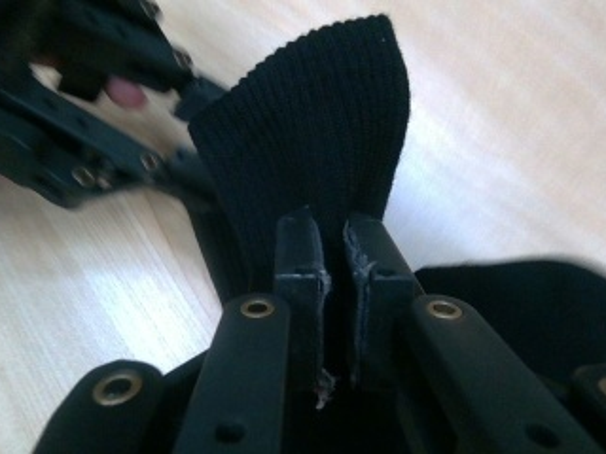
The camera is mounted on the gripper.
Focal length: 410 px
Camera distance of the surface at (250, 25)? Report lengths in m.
0.216 metres.
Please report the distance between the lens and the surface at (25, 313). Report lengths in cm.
Approximately 17.6 centimetres.
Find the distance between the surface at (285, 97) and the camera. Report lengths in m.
0.095 metres.
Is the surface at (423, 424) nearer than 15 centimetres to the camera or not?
yes
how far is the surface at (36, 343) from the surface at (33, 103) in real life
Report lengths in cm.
Straight line: 10.9 centimetres.
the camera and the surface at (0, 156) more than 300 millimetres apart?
no
